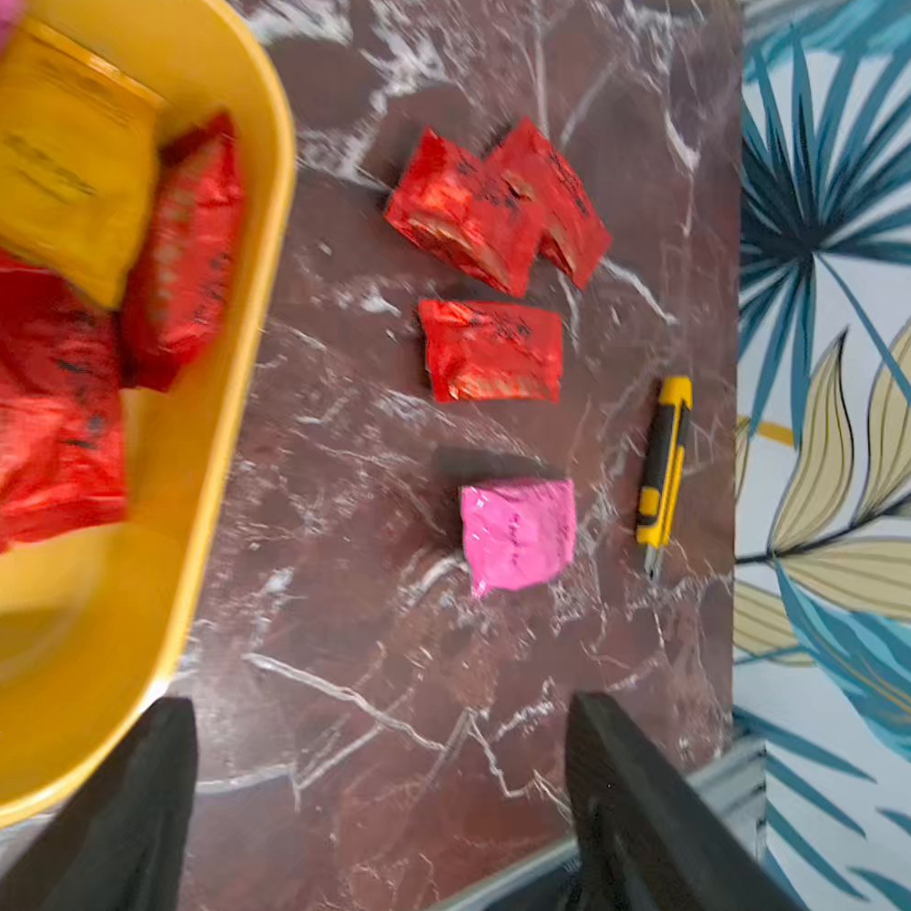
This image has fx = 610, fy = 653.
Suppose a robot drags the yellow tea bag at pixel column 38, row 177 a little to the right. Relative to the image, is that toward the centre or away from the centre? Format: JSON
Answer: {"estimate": "toward the centre"}
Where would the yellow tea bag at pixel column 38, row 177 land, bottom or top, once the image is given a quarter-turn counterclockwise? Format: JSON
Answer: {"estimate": "bottom"}
